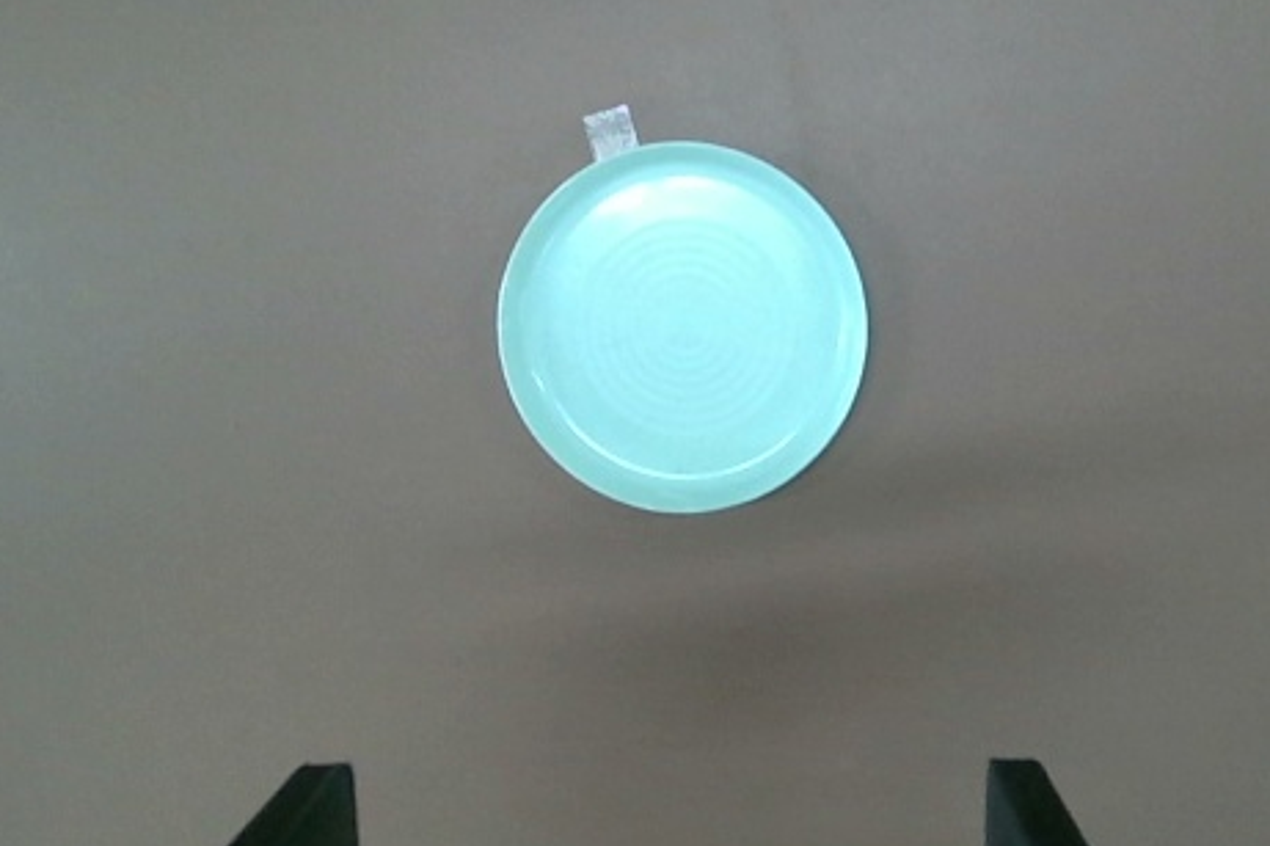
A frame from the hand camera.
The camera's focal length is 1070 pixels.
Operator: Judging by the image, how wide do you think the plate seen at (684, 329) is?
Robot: around 0.185 m
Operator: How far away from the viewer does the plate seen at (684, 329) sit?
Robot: around 0.541 m
